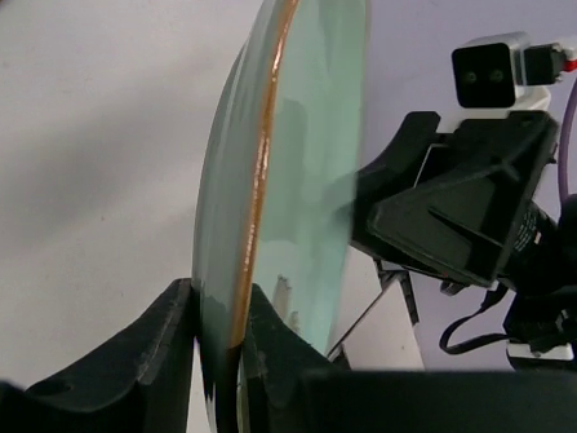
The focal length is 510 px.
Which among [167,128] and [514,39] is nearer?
[514,39]

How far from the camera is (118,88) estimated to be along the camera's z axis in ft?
1.453

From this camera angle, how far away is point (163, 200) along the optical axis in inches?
18.56

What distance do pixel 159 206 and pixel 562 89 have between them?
1.538 feet

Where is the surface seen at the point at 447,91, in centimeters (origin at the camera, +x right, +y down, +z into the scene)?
(20.1, -16.0, 67.2)

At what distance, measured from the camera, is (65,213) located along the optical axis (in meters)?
0.392

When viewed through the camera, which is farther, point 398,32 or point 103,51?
point 398,32

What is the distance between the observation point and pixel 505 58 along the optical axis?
0.316 metres

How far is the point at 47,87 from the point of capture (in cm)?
39.0

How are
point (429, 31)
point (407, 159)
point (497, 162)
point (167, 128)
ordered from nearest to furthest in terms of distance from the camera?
1. point (497, 162)
2. point (407, 159)
3. point (167, 128)
4. point (429, 31)

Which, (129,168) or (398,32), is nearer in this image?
(129,168)

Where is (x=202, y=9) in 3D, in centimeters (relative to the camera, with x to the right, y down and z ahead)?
(-9.2, -21.9, 53.4)

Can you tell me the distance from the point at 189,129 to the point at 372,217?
1.029ft

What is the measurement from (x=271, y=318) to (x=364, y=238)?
0.647ft

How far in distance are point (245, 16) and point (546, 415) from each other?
2.000 ft

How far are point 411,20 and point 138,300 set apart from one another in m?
0.484

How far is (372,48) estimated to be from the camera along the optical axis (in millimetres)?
701

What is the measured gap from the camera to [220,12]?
55.5cm

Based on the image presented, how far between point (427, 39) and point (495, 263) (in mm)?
462

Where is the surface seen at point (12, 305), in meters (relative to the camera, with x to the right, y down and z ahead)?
(-0.205, 0.066, 0.353)

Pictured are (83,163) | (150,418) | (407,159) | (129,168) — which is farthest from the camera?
(129,168)

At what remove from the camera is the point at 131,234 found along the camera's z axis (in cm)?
44.0

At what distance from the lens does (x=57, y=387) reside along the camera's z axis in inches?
2.72
